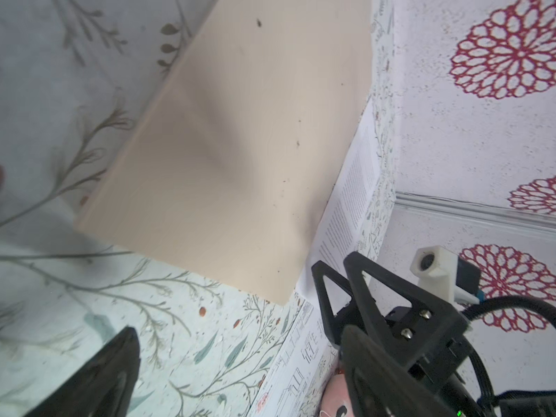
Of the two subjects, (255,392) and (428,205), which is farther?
(428,205)

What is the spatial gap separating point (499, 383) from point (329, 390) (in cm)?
39.9

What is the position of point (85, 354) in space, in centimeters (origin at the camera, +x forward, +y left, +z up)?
(9.9, 9.3, -6.6)

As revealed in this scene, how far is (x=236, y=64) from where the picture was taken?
0.445 feet

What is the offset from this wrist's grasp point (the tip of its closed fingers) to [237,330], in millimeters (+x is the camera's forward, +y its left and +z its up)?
(110, 22, -51)

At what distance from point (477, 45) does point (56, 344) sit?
2.040 feet

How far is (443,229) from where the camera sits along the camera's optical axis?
31.13 inches

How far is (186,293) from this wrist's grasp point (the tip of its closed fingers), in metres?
0.068

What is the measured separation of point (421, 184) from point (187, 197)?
0.810m

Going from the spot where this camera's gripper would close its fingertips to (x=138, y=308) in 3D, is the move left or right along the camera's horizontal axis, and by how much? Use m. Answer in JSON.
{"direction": "left", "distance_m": 0.061}

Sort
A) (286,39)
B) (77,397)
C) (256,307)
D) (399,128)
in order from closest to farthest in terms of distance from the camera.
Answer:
(77,397) < (286,39) < (256,307) < (399,128)

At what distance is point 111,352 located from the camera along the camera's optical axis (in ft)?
0.235

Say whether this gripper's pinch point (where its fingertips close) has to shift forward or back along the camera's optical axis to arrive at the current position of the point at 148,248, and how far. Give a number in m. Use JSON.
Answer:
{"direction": "forward", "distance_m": 0.022}

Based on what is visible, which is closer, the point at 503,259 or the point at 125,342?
the point at 125,342

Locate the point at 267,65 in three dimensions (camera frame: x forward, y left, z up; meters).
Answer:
(0.156, 0.009, 0.090)

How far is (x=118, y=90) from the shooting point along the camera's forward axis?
0.090 meters

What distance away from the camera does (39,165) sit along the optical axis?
73mm

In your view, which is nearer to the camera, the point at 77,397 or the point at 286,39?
the point at 77,397

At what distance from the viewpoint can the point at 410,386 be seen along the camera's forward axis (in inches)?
2.51

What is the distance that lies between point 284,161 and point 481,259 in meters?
0.774

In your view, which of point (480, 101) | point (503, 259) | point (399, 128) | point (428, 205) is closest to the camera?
point (480, 101)

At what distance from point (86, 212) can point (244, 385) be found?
0.229 meters

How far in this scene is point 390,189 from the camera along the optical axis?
707 millimetres

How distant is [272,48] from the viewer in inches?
6.19

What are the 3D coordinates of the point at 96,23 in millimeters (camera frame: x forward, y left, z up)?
(79, 70, 67)

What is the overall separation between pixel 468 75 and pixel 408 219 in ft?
1.480

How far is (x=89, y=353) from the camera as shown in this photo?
101 millimetres
